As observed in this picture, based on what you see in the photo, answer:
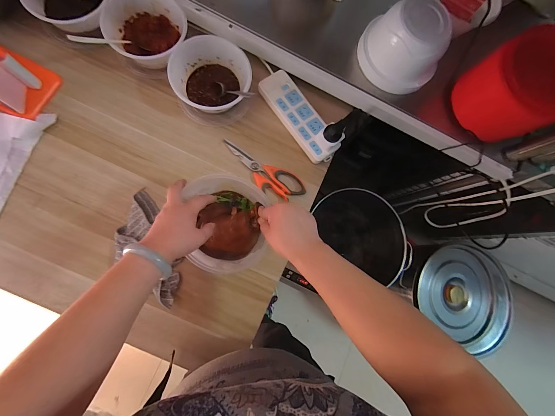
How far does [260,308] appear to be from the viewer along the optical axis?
0.55 m

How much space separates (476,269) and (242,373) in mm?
1072

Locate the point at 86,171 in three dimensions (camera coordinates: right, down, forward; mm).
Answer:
(-398, -76, 527)

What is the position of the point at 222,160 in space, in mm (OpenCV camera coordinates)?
(-125, -110, 576)

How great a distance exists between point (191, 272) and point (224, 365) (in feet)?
0.79

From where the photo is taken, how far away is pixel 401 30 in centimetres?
51.2

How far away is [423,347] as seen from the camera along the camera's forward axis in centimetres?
25.9

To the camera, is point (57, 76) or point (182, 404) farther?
point (57, 76)

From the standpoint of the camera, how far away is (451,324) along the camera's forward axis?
938mm

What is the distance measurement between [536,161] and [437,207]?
30.9 centimetres

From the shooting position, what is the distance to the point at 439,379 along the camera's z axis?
0.784 feet

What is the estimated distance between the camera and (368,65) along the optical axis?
0.59 m

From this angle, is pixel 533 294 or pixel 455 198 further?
pixel 533 294

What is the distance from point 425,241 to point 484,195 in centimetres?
67.1

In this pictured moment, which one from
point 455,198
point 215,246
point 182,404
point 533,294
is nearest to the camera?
point 182,404

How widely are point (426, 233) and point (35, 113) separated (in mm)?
1539

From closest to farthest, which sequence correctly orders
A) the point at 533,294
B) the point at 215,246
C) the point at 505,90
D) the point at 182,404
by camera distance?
the point at 182,404 → the point at 215,246 → the point at 505,90 → the point at 533,294

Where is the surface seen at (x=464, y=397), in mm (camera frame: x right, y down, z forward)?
(160, 162, 223)

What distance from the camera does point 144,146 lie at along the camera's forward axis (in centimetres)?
55.2

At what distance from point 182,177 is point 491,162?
725mm

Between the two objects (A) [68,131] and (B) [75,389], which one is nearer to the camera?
(B) [75,389]

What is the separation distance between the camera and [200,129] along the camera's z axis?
577mm

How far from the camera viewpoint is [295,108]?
0.59 m
